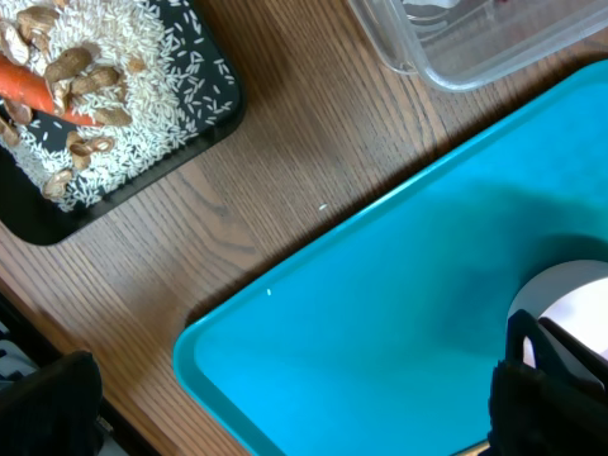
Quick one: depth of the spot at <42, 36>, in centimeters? about 24.7 cm
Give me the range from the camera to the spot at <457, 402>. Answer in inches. about 14.5 in
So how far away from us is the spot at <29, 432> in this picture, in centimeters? about 7.1 cm
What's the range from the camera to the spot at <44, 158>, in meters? about 0.290 m
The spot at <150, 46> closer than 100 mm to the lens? no
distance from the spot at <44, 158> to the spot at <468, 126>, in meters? about 0.300 m
